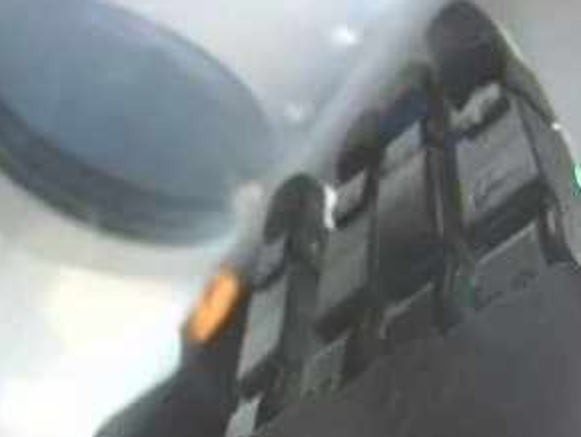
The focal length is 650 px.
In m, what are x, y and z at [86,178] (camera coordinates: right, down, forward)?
(-0.038, -0.007, 0.124)

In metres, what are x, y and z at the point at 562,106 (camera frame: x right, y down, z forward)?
(0.180, -0.074, 0.428)

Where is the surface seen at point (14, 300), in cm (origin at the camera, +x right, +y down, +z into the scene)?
(-6.0, 1.8, 14.3)

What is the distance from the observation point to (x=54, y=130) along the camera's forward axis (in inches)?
4.83

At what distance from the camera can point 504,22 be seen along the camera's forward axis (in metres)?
0.416

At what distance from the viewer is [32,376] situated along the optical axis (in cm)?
16.1

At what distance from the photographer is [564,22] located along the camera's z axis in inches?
16.02

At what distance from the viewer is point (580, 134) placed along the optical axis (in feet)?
1.416

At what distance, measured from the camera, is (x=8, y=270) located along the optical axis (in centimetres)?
13.8

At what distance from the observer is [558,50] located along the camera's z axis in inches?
16.32

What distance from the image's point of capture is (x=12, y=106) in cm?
12.4

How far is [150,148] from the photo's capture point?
13.0 cm
